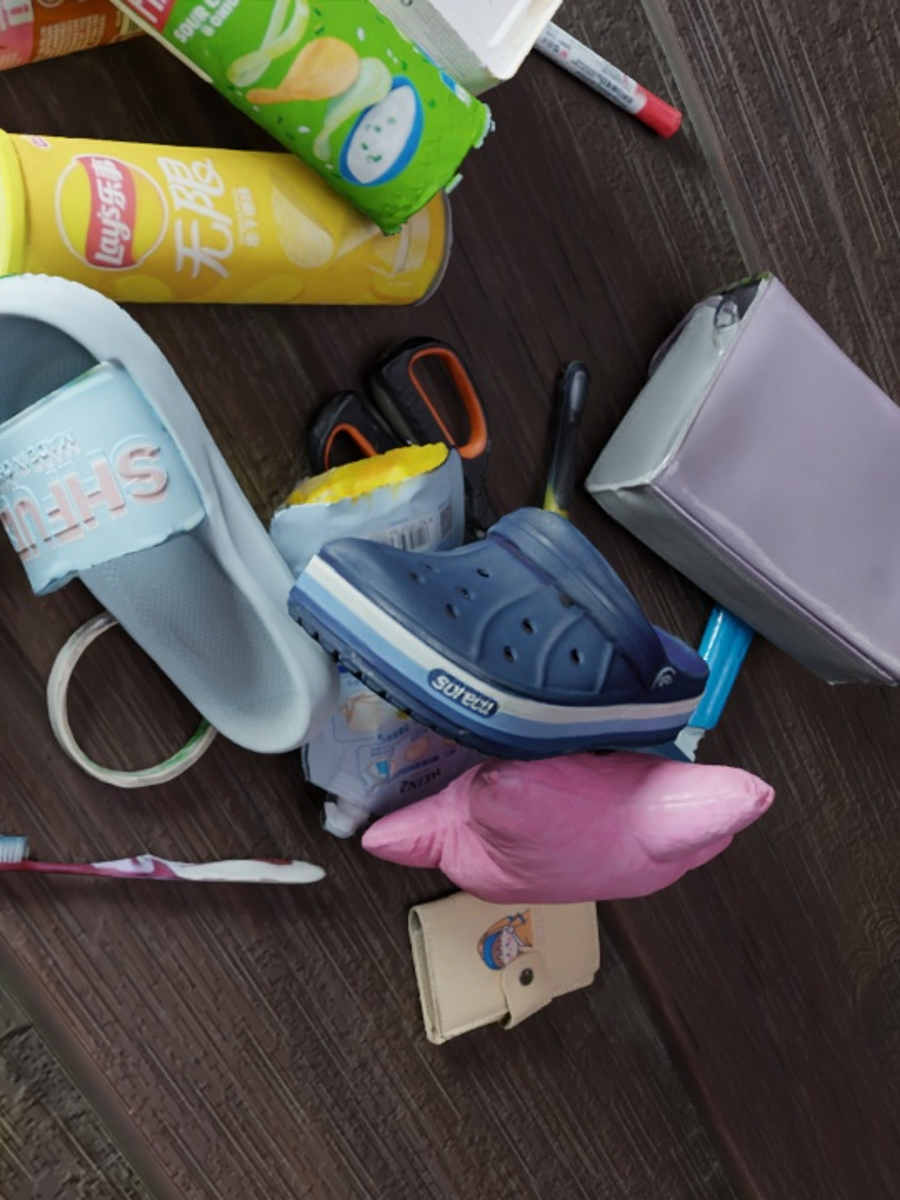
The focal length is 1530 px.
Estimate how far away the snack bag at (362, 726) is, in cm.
73.5
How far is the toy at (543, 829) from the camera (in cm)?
73.4
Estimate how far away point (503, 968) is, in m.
0.83
